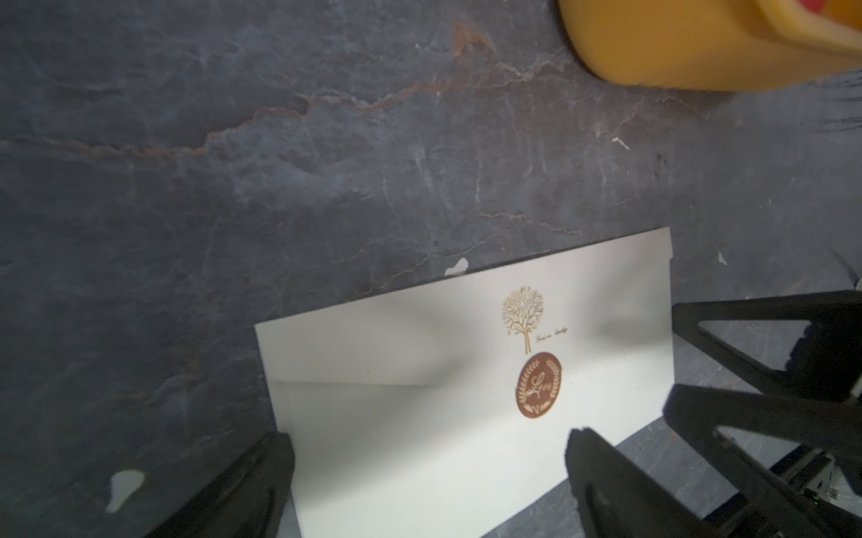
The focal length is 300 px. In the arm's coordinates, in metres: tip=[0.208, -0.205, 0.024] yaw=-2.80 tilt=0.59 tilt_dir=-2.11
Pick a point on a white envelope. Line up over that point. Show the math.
White envelope: at (393, 372)
Spot straight below the gripper: (405, 412)
Gap right in the image ≈ -0.004 m
Gap up in the image ≈ 0.015 m
Image right, in the arm's axes = (cos(yaw), sin(yaw)) = (cos(-2.80), sin(-2.80)) = (-0.942, -0.335)
Image up, in the arm's axes = (-sin(yaw), cos(yaw)) = (0.335, -0.942)
Move = gap right × image right + gap up × image up = -0.004 × (-0.942, -0.335) + 0.015 × (0.335, -0.942) = (0.009, -0.013) m
Goal = tip + move = (0.208, -0.205) + (0.009, -0.013) = (0.217, -0.218) m
Length of the move = √(0.009² + (-0.013)²) = 0.016 m
Lined up to begin with (within 0.02 m)? 0.016 < 0.02, so yes
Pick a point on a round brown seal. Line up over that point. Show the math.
Round brown seal: at (540, 378)
Spot straight below the gripper: (405, 412)
Gap right in the image ≈ 0.066 m
Gap up in the image ≈ -0.001 m
Image right, in the arm's axes = (cos(yaw), sin(yaw)) = (cos(-2.80), sin(-2.80)) = (-0.942, -0.335)
Image up, in the arm's axes = (-sin(yaw), cos(yaw)) = (0.335, -0.942)
Move = gap right × image right + gap up × image up = 0.066 × (-0.942, -0.335) + (-0.001) × (0.335, -0.942) = (-0.063, -0.021) m
Goal = tip + move = (0.208, -0.205) + (-0.063, -0.021) = (0.145, -0.226) m
Length of the move = √((-0.063)² + (-0.021)²) = 0.066 m
Lined up to begin with (within 0.02 m)? 0.066 ≥ 0.02, so no
